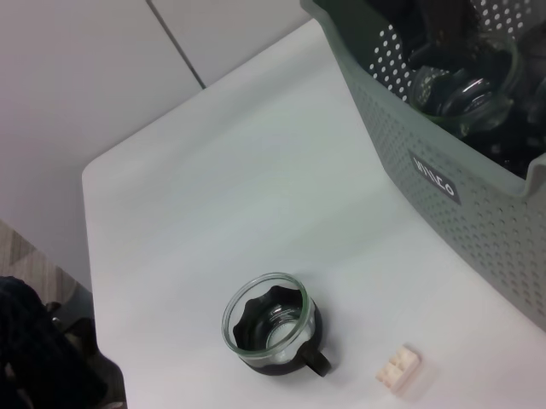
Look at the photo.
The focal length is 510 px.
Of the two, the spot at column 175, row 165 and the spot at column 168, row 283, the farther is the spot at column 175, row 165.
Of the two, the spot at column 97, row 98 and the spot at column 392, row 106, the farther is the spot at column 97, row 98.
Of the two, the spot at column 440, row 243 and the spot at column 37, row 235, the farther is the spot at column 37, row 235.
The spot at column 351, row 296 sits 44 centimetres from the camera.
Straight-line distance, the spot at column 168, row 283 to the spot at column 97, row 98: 36 centimetres.
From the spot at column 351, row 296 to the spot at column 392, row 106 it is 18 centimetres.
